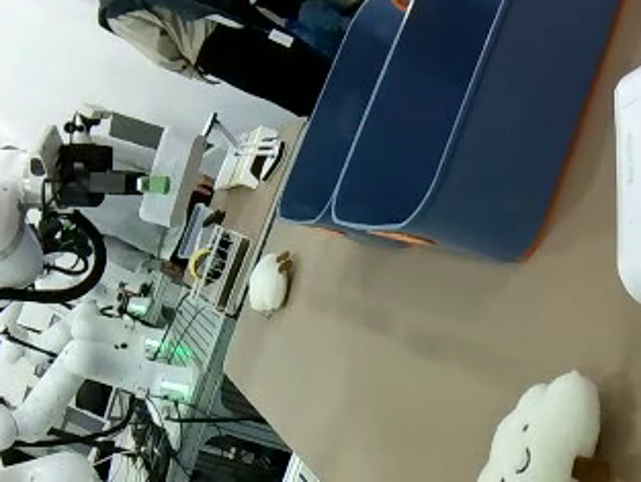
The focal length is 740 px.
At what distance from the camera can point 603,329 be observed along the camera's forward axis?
41.3 centimetres

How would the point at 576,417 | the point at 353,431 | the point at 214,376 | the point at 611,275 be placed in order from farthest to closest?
the point at 214,376, the point at 353,431, the point at 611,275, the point at 576,417

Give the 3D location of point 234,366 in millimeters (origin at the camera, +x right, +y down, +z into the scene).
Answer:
(-140, 199, 1175)

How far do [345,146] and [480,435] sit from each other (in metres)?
0.451

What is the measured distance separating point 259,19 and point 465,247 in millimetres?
2891

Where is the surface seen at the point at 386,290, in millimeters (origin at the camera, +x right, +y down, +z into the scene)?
(64, 48, 726)

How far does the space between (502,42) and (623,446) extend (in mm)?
271

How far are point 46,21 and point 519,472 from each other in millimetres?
3643

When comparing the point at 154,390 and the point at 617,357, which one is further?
the point at 154,390

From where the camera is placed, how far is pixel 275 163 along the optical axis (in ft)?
7.861

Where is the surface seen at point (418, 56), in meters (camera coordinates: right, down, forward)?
(0.088, -0.171, 0.668)

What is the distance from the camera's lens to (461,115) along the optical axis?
0.472 m

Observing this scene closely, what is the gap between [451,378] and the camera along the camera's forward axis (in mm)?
550

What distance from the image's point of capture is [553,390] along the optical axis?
1.260ft

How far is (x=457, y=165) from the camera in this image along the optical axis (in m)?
0.473

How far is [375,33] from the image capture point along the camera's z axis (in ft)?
2.830

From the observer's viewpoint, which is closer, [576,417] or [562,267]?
[576,417]

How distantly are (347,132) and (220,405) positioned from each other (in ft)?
5.033

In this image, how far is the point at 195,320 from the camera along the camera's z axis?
8.565 feet

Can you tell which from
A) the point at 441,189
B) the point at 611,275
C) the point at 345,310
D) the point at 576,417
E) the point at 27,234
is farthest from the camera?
the point at 27,234

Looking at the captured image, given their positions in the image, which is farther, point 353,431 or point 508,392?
point 353,431

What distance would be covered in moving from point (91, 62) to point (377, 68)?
306.1 centimetres

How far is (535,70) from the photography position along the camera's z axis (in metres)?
0.488
